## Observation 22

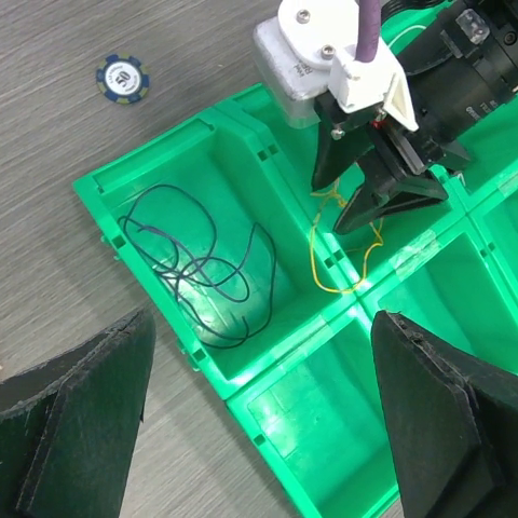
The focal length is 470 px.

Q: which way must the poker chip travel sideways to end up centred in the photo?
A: right
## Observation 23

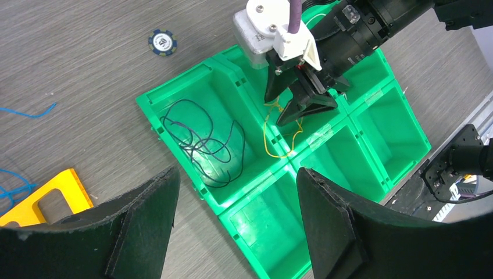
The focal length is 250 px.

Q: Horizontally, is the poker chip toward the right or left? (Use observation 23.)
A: left
